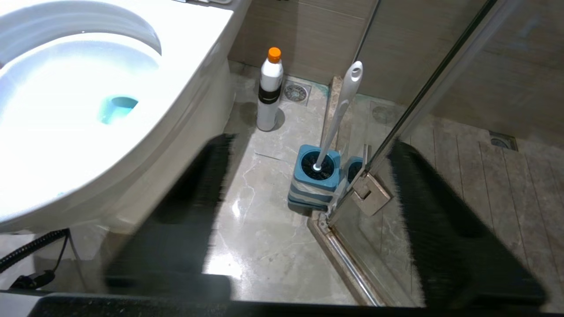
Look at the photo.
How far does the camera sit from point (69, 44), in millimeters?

approx. 529 millimeters

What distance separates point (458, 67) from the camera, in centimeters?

approx. 25.8 centimeters

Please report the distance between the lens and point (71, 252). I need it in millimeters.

approx. 654 millimeters

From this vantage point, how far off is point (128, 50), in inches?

approx. 21.6 inches

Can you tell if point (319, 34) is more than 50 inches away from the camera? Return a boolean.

false

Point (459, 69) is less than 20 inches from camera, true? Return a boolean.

true

